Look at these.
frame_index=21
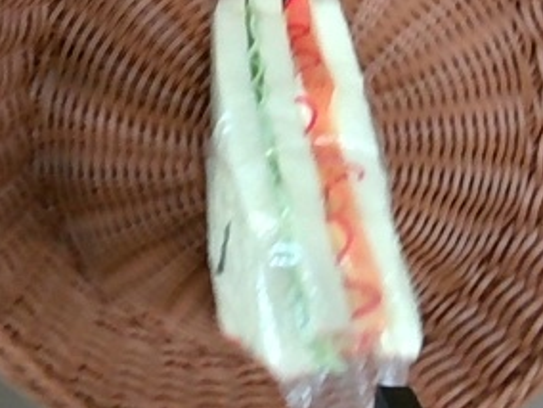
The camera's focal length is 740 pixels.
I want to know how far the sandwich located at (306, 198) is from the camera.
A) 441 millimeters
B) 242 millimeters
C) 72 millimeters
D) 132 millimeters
B
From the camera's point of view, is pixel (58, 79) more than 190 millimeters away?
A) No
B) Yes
B
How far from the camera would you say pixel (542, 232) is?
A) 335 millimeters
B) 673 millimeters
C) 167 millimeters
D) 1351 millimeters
A
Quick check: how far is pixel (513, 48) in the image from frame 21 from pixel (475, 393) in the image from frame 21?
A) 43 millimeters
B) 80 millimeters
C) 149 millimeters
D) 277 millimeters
C
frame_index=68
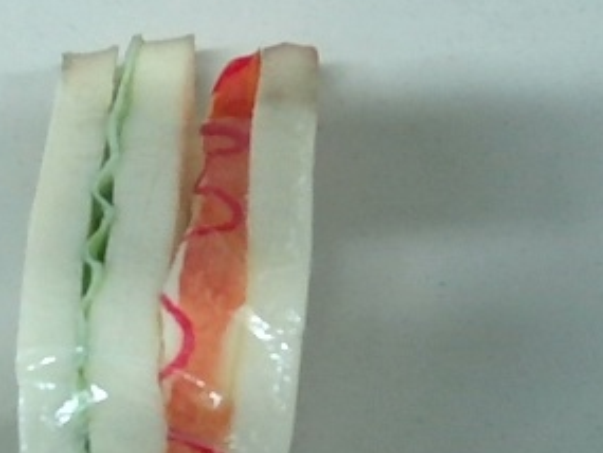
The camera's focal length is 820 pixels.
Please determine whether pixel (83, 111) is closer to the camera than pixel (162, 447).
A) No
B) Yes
A
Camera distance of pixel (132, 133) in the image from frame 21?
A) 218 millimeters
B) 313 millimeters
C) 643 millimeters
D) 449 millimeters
B
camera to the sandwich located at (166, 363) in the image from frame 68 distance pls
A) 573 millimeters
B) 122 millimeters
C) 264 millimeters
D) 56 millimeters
B
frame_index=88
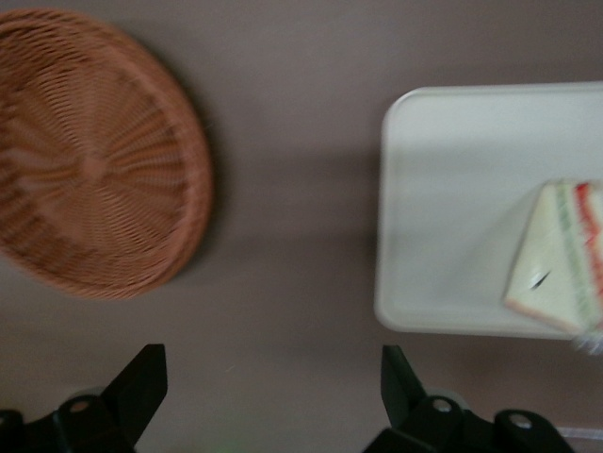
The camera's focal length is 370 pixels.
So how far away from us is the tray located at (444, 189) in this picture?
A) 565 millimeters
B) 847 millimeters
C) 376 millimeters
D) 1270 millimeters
C
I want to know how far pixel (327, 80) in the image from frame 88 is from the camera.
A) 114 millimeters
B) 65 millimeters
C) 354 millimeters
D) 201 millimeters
C
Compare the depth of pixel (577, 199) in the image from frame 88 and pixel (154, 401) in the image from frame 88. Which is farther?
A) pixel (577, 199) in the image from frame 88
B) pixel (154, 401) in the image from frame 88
A
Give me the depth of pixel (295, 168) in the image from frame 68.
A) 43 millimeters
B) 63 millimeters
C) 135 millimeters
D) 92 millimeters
C
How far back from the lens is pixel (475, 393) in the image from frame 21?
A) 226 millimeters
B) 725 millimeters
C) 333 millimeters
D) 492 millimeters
C
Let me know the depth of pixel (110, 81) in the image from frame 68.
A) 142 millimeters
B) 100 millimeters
A
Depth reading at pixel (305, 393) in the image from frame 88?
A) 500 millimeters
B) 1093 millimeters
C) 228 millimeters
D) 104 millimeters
A
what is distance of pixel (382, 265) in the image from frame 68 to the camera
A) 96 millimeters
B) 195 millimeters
B
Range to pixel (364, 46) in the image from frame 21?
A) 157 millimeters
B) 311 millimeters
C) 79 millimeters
B
